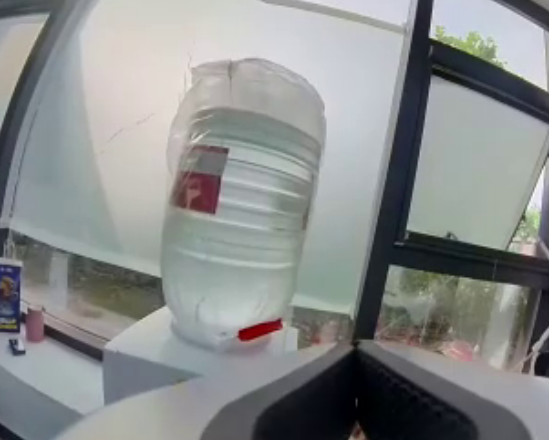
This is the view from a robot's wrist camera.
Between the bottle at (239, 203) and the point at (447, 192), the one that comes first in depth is the bottle at (239, 203).
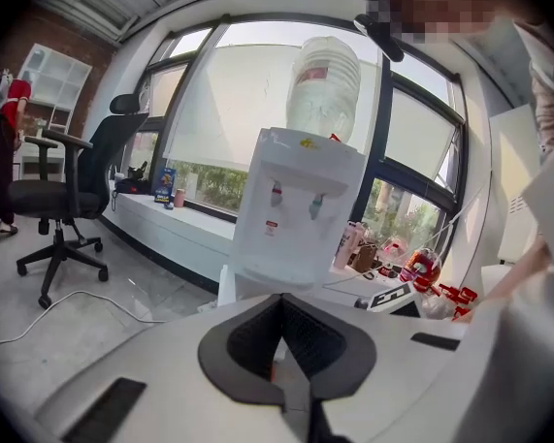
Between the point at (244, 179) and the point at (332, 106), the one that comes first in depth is the point at (332, 106).
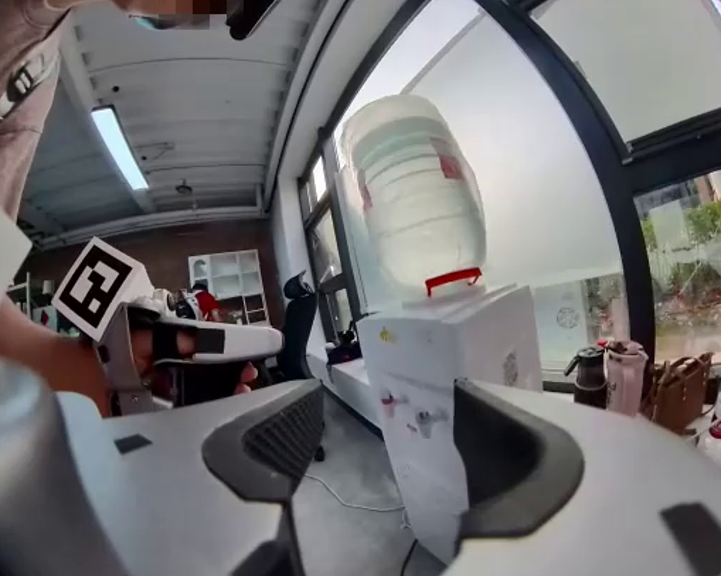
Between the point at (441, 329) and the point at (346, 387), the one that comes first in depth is the point at (441, 329).
